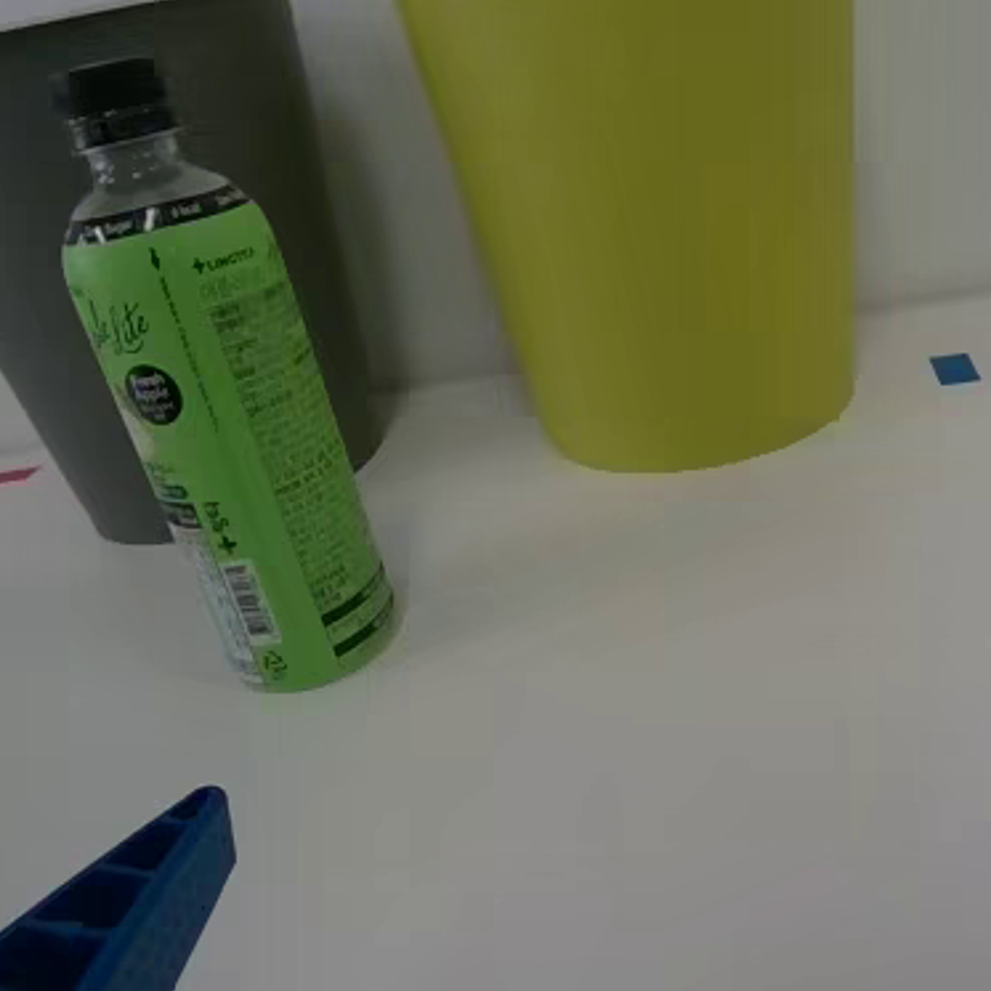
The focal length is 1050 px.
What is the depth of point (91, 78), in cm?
28.8
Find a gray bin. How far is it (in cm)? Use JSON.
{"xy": [267, 118], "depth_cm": 45.8}
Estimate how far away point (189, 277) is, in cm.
30.2
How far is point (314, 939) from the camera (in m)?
0.267
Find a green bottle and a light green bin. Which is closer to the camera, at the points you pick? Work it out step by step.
Green bottle: pixel (221, 426), depth ≈ 32.2 cm
Light green bin: pixel (649, 158), depth ≈ 40.2 cm
Comparison: 32.2 < 40.2
Closer: green bottle
